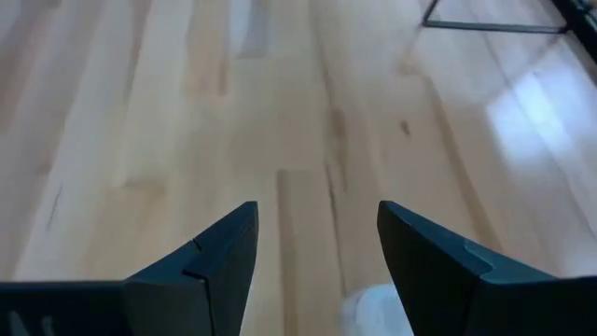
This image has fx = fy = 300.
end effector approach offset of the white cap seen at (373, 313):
2.6in
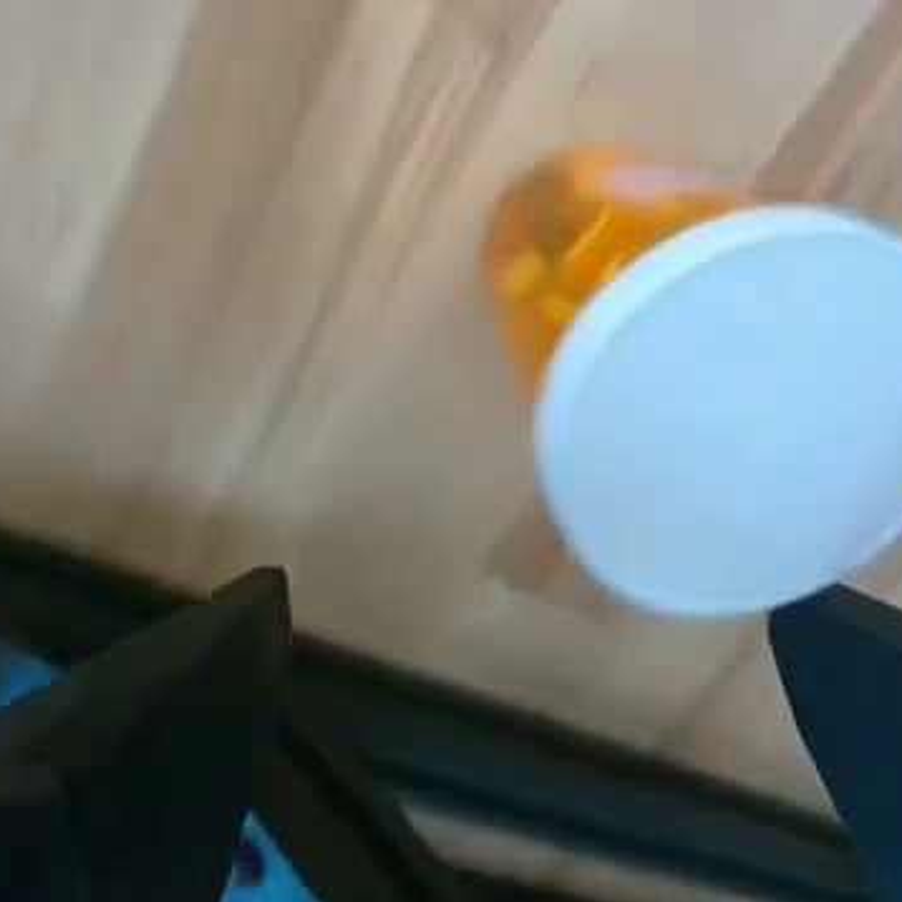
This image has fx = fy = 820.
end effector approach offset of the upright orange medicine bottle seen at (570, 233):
0.8in
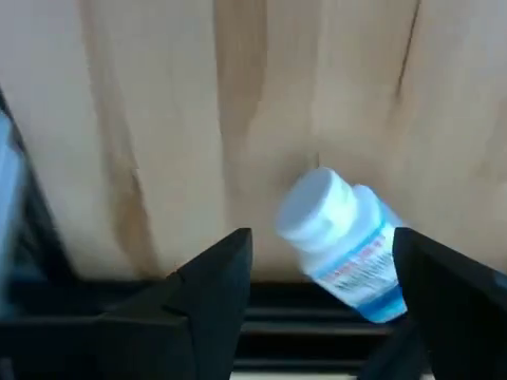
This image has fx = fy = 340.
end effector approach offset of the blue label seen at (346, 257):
1.5in
